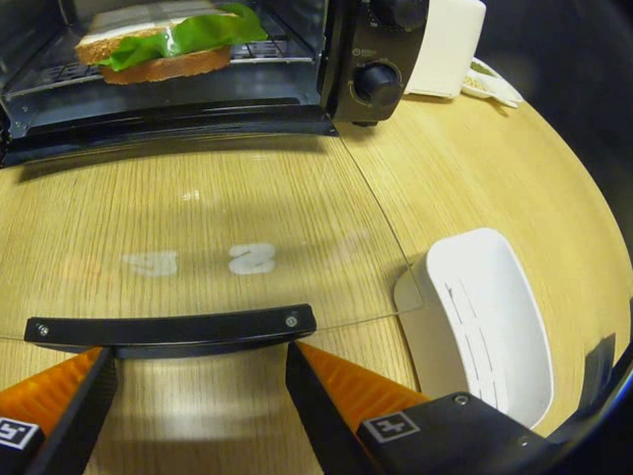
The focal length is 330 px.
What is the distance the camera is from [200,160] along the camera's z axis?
21.4 centimetres

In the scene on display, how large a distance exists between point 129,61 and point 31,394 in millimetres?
169

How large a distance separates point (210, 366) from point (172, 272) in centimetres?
6.2

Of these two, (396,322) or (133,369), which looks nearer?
(133,369)

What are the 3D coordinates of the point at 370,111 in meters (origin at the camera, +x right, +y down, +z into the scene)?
(0.044, -0.099, 0.223)

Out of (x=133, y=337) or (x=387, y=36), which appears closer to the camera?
(x=133, y=337)

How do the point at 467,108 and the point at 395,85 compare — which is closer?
the point at 395,85

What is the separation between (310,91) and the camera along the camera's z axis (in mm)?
210

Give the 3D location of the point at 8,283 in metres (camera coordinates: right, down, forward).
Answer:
(-0.171, 0.036, 0.130)

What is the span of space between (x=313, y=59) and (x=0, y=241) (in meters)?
0.25

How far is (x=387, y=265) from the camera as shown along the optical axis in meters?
0.20

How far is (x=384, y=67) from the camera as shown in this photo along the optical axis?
191 millimetres

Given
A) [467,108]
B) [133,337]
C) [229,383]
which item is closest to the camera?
[133,337]

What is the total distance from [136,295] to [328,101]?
7.23 inches

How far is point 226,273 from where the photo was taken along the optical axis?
0.17 metres

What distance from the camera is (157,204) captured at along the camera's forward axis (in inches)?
7.33

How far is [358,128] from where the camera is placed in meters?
0.27

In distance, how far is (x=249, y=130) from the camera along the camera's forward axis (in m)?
0.20

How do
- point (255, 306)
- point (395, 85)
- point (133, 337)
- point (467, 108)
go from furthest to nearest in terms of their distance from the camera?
point (467, 108) → point (395, 85) → point (255, 306) → point (133, 337)

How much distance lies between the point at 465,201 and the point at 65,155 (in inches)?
11.67

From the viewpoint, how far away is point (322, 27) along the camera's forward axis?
0.17 meters

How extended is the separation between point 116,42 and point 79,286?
151mm

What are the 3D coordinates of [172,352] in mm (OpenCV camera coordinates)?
(-62, 62, 135)
